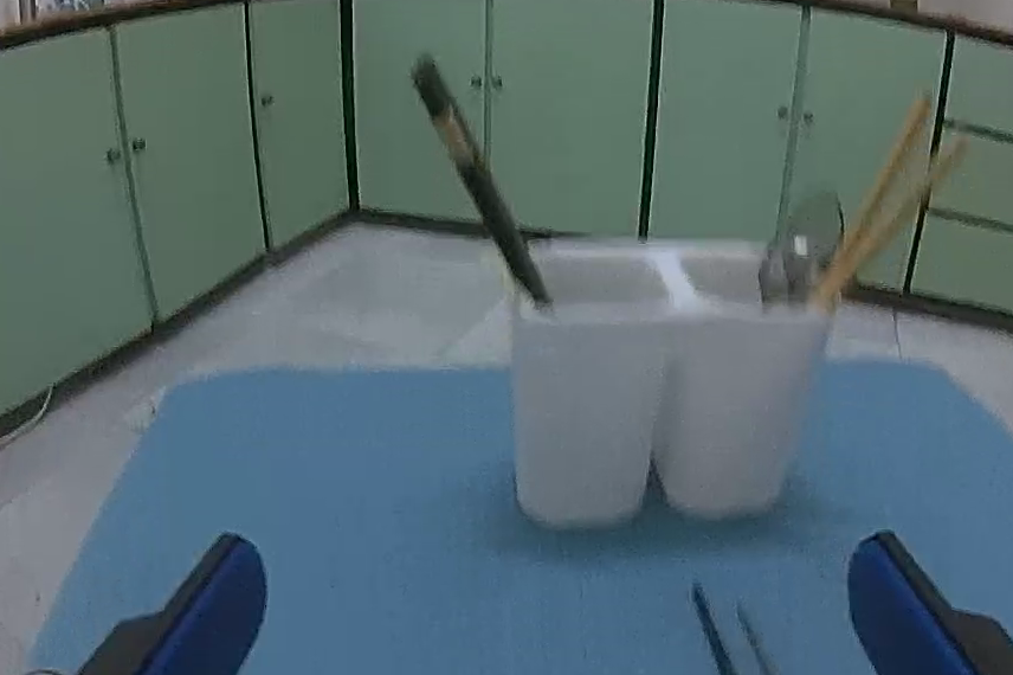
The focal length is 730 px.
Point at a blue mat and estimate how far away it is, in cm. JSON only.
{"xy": [378, 635], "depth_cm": 29.2}
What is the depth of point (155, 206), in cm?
143.0
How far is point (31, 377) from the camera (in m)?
1.193
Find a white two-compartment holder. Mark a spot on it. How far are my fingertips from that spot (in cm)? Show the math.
Where the fingertips would meet: at (556, 536), depth ≈ 13.1 cm
White two-compartment holder: at (662, 398), depth ≈ 33.2 cm
Ahead = object depth - fingertip depth = 33.2 - 13.1 = 20.1 cm
Right of the fingertips ≈ 4.8 cm
Down from the fingertips ≈ -1.1 cm
Distance = sqrt(ahead^2 + right^2 + down^2) = sqrt(20.1^2 + 4.8^2 + (-1.1)^2) = 20.7 cm
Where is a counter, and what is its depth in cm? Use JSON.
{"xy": [82, 185], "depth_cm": 122.4}
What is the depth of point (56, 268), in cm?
120.4
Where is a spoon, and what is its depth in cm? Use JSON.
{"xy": [804, 256], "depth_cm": 35.2}
